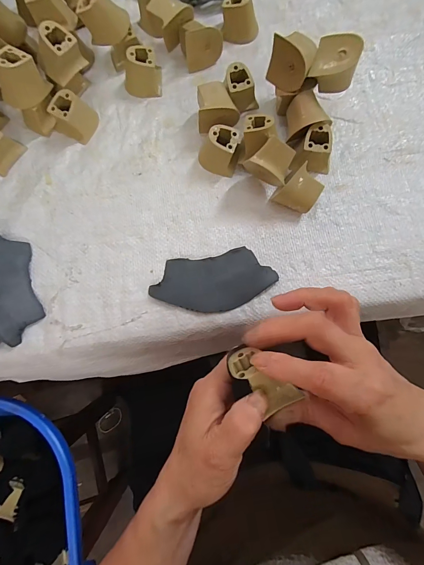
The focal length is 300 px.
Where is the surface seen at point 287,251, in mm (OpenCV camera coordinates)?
(81, -34, 325)

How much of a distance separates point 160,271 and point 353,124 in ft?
0.92

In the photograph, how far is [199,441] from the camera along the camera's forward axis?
19.9 cm

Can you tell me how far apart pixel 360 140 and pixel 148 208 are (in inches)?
9.97

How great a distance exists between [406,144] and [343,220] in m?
0.12

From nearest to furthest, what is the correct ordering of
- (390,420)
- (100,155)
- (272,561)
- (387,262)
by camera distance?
(390,420), (272,561), (387,262), (100,155)

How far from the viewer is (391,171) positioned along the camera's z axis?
340mm

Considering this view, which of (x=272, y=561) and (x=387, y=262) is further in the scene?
(x=387, y=262)

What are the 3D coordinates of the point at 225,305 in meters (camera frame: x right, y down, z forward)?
(0.014, 0.023, 0.310)

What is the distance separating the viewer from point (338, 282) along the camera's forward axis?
0.32 m

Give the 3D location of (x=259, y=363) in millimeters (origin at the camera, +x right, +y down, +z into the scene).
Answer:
(30, 51, 191)

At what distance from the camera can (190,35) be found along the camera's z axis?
1.130 feet

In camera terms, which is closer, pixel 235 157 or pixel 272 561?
pixel 272 561

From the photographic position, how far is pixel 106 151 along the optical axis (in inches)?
13.91

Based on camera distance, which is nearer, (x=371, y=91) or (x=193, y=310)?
(x=193, y=310)

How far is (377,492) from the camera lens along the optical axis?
1.177ft

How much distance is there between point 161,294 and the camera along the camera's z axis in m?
0.32

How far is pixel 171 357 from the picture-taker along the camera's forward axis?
353 mm

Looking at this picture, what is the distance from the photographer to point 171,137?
35.8 cm

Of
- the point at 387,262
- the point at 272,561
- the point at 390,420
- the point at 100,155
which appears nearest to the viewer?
the point at 390,420

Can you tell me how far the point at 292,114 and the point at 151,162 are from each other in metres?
0.17

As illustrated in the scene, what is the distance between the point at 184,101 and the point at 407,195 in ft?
0.92

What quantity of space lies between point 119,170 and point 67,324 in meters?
0.18
